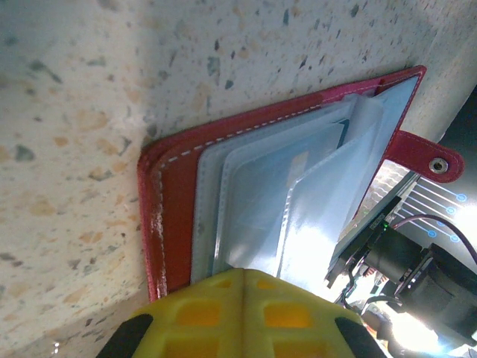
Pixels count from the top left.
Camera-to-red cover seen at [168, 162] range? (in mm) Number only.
54

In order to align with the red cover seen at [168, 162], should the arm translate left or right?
left

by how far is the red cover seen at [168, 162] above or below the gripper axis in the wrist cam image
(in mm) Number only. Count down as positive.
-51

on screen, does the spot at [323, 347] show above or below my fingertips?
below

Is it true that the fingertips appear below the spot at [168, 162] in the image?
yes

